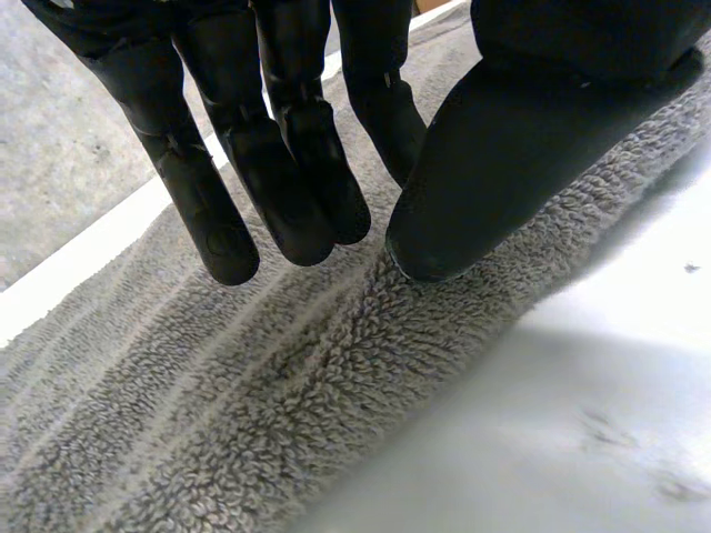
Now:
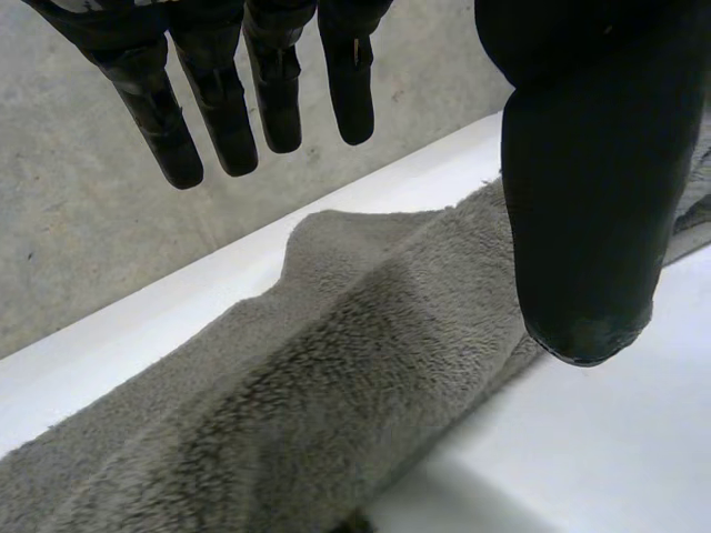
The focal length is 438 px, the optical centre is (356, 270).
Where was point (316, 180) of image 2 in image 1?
[114, 180]
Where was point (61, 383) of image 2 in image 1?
out of view
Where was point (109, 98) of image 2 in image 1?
out of view
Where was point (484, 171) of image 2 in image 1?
hidden
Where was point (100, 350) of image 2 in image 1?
out of view
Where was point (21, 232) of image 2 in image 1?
out of view
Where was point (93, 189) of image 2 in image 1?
out of view
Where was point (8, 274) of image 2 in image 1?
out of view
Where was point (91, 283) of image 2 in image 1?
out of view
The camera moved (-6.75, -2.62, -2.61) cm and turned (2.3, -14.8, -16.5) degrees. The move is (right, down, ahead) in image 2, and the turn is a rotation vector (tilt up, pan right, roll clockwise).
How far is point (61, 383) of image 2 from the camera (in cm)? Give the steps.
Same point in image 1: out of view, so can't triangulate
Depth ≈ 42.6 cm
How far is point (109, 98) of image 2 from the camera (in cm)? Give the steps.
Same point in image 1: out of view, so can't triangulate
Depth ≈ 55.6 cm
